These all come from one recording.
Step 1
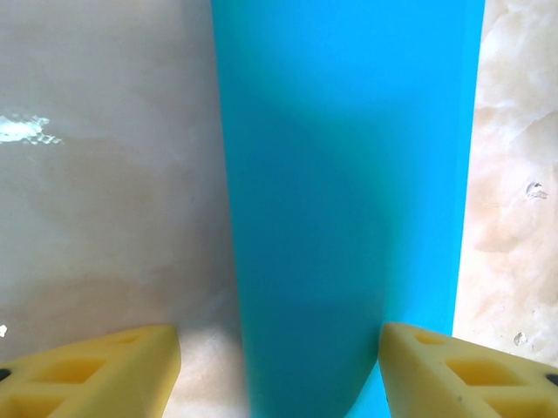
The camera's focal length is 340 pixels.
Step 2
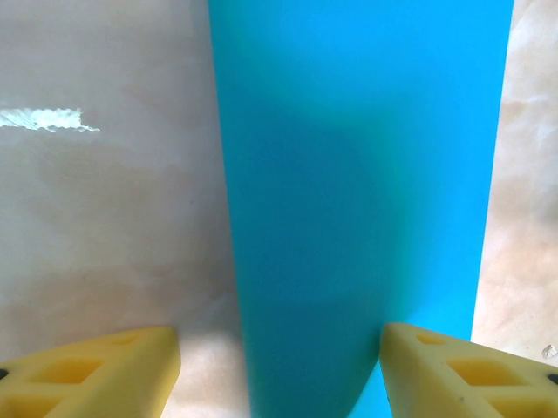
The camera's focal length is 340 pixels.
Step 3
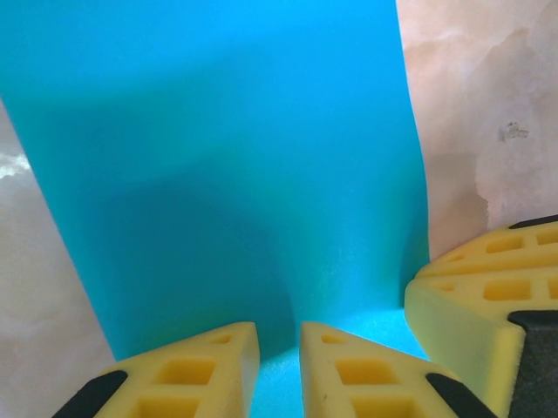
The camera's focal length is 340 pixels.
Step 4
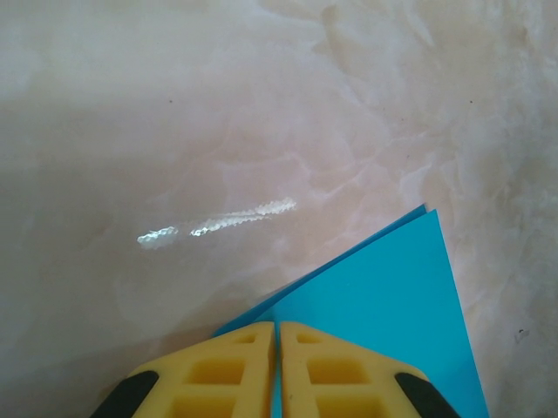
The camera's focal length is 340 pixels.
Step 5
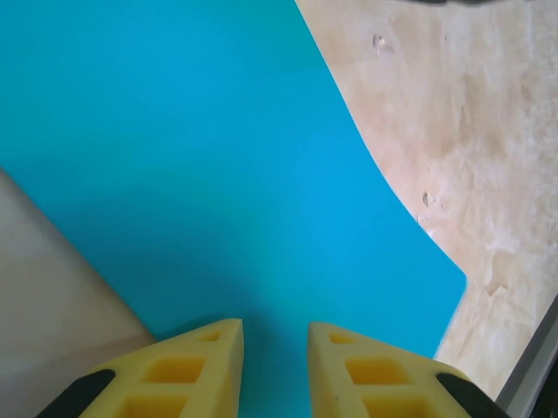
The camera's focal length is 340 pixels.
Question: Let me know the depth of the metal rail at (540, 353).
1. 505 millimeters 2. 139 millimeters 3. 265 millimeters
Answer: 3

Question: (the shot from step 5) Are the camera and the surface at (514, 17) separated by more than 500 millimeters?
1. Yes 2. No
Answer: 2

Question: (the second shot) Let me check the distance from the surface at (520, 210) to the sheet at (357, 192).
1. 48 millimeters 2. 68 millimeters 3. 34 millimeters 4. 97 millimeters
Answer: 2

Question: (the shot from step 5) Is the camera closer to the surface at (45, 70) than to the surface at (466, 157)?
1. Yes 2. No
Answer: 1

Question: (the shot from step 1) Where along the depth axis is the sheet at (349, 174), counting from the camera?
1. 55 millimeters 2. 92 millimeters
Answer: 2

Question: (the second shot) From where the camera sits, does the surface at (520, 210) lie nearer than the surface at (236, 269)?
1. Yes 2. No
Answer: 2

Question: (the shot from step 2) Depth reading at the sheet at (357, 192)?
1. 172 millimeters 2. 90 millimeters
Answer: 2

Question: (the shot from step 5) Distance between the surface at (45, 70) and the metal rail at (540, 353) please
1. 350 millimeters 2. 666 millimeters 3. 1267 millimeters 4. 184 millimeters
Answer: 1

